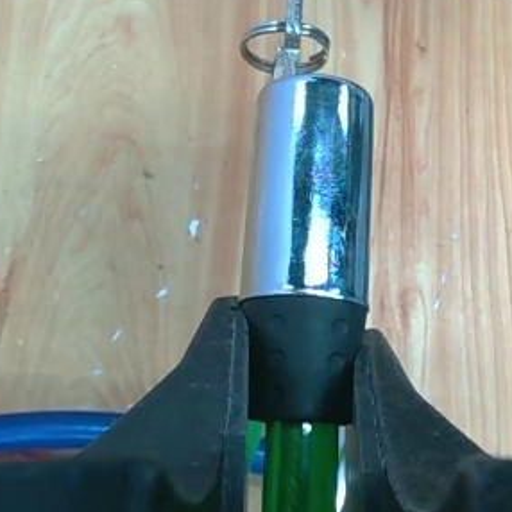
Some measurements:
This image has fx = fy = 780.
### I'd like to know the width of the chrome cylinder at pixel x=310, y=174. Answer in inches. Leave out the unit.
0.8

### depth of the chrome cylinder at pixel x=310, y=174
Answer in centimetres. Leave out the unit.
12.5

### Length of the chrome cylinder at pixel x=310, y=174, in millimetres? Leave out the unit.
37

